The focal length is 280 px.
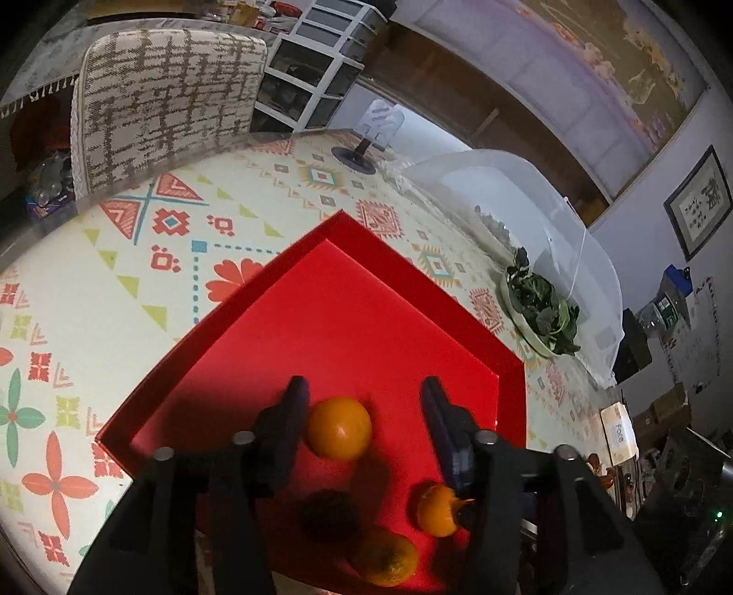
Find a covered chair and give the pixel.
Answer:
(160,92)

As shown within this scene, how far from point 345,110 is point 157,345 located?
1577mm

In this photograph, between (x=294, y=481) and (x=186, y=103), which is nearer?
(x=294, y=481)

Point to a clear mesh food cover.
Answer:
(504, 196)

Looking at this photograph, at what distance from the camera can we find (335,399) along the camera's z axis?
13.4cm

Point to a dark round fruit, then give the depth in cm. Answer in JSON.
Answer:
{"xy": [328, 515], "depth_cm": 10.2}

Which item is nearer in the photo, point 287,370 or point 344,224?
point 287,370

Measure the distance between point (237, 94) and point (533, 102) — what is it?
1.292 metres

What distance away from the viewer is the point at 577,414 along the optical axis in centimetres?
35.8

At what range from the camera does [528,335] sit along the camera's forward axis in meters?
0.364

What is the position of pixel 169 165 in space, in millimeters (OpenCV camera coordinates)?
(-190, -139, 197)

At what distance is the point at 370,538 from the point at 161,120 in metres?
0.549

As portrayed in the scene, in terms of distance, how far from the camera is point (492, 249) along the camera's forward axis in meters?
0.467

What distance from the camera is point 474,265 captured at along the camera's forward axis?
1.364ft

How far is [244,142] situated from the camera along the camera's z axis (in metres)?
0.287

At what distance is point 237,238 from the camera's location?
197mm

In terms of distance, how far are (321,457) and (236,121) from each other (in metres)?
0.616

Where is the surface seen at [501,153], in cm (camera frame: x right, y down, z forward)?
(25.6, -29.3, 42.6)

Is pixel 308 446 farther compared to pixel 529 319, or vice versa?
pixel 529 319

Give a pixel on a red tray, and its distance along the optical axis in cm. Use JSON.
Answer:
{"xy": [344, 320], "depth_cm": 20.5}

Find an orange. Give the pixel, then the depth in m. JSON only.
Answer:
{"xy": [339, 428], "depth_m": 0.122}

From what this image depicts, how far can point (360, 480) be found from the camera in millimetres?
139
